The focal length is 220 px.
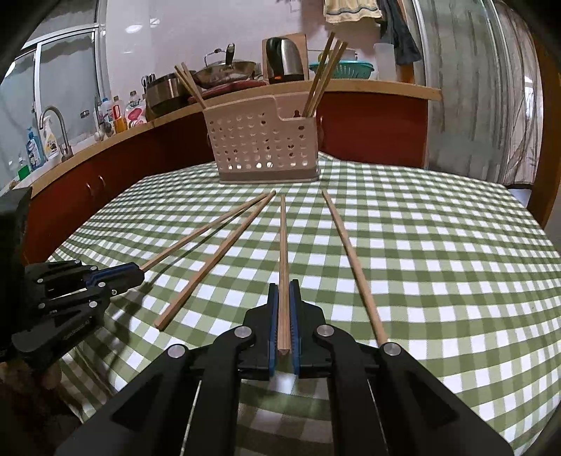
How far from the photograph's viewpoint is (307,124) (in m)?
0.285

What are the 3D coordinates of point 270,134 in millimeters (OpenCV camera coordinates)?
(-18, -155, 301)

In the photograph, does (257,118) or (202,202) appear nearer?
(257,118)

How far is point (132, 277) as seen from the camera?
0.531ft

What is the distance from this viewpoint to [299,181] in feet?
1.122

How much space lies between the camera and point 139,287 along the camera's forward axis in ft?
0.628

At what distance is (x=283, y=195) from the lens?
30.8 cm

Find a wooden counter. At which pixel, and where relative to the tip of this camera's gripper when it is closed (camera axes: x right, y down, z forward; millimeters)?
(140, 130), offset (-628, -507, 587)

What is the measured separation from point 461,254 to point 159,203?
47.8 centimetres

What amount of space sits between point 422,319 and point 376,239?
0.102m

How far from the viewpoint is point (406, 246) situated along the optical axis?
193mm

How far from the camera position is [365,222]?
236mm

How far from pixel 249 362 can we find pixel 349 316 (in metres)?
0.101

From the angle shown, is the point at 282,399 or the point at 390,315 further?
the point at 390,315

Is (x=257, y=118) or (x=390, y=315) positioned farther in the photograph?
(x=257, y=118)

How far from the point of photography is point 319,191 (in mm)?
312

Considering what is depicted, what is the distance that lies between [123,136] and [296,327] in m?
0.979

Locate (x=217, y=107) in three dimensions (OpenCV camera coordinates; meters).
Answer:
(-0.103, -0.207, 0.290)
